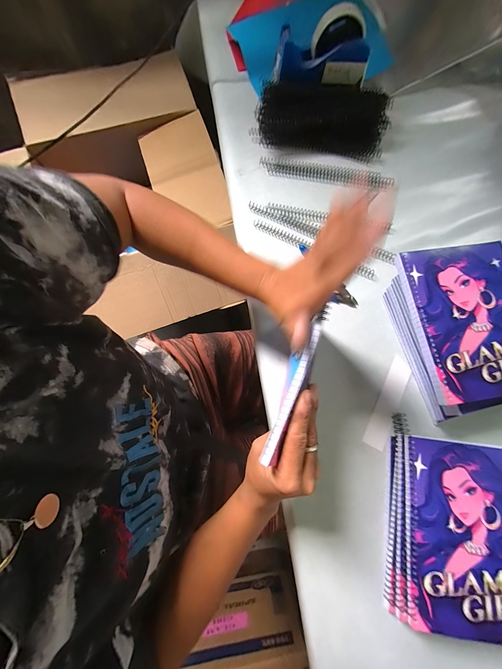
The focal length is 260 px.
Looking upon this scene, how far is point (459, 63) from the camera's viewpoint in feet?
1.605

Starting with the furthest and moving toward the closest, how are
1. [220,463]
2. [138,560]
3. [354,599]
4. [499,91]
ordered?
1. [499,91]
2. [220,463]
3. [354,599]
4. [138,560]

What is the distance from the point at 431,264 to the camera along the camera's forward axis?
0.337m

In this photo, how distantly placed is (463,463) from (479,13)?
2.629ft

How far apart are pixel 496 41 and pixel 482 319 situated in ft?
1.879

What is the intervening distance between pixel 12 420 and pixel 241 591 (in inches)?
38.19

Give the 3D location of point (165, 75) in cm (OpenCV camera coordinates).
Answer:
(-20.4, -61.8, 61.4)

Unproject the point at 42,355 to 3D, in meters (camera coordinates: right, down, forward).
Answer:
(-0.139, 0.014, 0.172)

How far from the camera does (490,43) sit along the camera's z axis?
483 mm

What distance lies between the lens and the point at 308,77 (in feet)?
1.451

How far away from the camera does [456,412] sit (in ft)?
1.040

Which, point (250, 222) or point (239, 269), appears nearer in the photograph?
point (239, 269)

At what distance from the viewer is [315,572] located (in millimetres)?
320

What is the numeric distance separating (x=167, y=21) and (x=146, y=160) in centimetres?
39.4

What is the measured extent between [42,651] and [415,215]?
0.629 metres

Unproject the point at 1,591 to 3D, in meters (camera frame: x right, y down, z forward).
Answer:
(-0.124, 0.128, 0.129)

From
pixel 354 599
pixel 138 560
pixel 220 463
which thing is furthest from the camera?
pixel 220 463

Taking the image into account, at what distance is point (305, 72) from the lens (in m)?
0.440

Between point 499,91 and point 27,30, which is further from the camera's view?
point 27,30

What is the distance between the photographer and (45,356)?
0.569 ft

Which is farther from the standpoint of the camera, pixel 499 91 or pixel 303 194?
pixel 499 91

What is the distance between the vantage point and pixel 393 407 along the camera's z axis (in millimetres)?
364

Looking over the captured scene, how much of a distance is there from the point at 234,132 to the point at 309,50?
183mm
